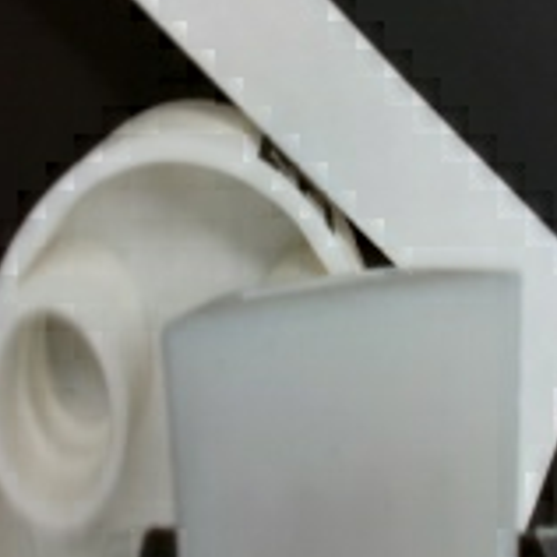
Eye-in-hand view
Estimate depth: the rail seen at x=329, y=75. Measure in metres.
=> ~0.116 metres
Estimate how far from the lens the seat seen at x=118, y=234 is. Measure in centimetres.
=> ~14.1 centimetres
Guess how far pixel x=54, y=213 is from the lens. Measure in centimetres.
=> ~12.4 centimetres
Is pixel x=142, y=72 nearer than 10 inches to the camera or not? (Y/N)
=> Y
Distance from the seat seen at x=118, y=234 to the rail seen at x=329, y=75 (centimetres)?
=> ~5.9 centimetres
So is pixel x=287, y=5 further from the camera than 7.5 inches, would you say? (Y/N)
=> N
